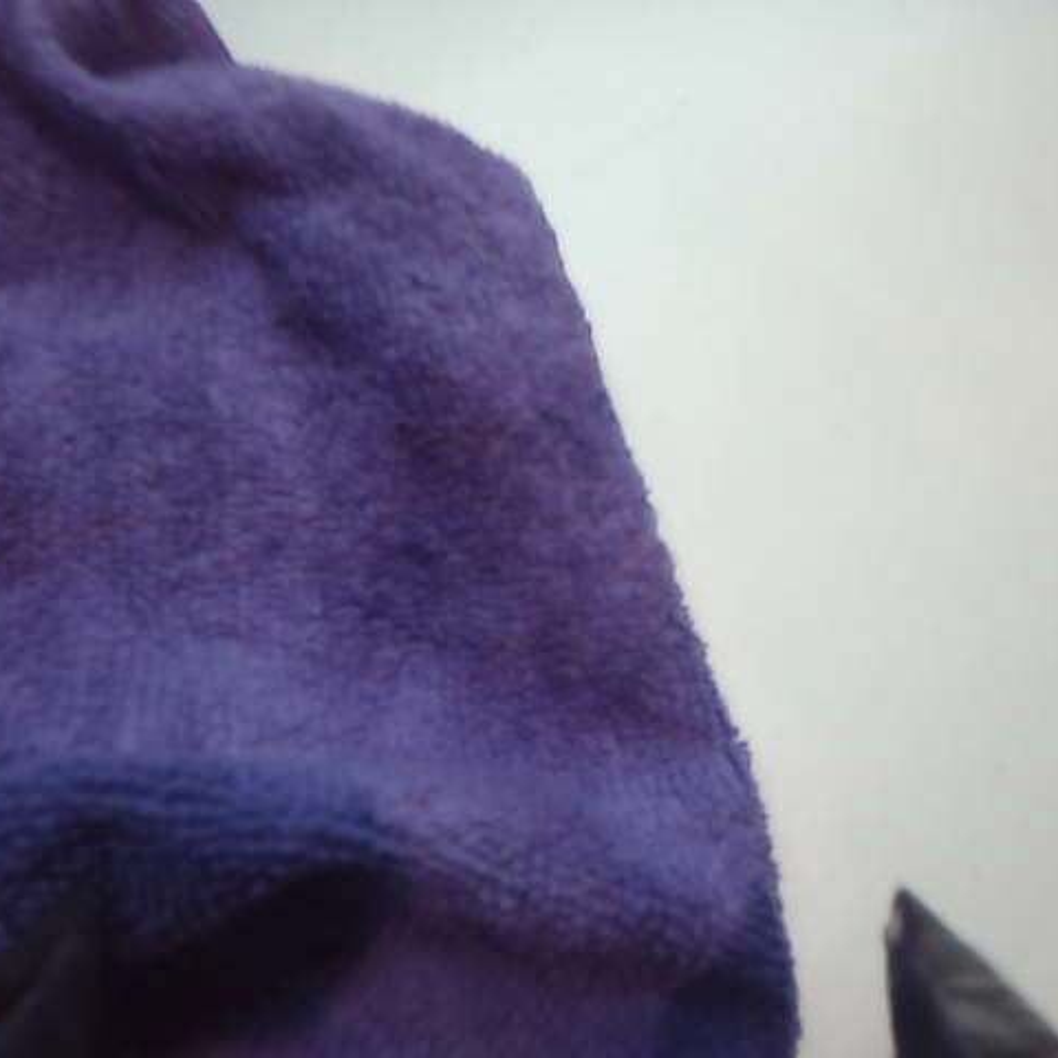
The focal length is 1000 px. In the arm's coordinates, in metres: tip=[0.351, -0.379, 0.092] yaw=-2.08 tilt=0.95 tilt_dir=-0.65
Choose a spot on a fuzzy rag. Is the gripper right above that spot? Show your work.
Fuzzy rag: pixel (303, 732)
Where the gripper would land: (466, 943)
Error right in the picture ~ -0.022 m
Error up in the picture ~ 0.023 m
Picture right, in the arm's axes = (cos(yaw), sin(yaw)) = (cos(-2.08), sin(-2.08)) = (-0.487, -0.873)
Picture up, in the arm's axes = (-sin(yaw), cos(yaw)) = (0.873, -0.487)
Move = error right * picture right + error up * picture up = -0.022 * (-0.487, -0.873) + 0.023 * (0.873, -0.487) = (0.031, 0.008) m
Target = tip + move = (0.351, -0.379) + (0.031, 0.008) = (0.382, -0.371) m
Length of the move = sqrt(0.031**2 + 0.008**2) = 0.032 m
Lined up (within 0.02 m)? 0.032 >= 0.02, so no
